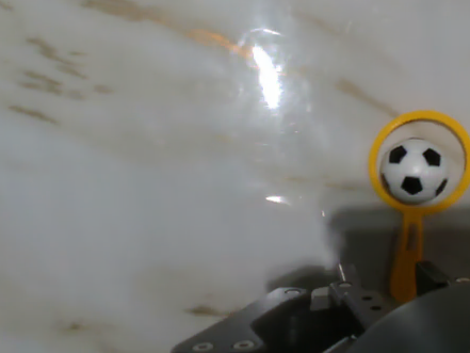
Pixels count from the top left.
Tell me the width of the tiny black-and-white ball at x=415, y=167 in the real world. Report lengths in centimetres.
Roughly 3.4 centimetres.
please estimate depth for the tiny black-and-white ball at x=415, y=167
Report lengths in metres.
Looks like 0.244 metres.
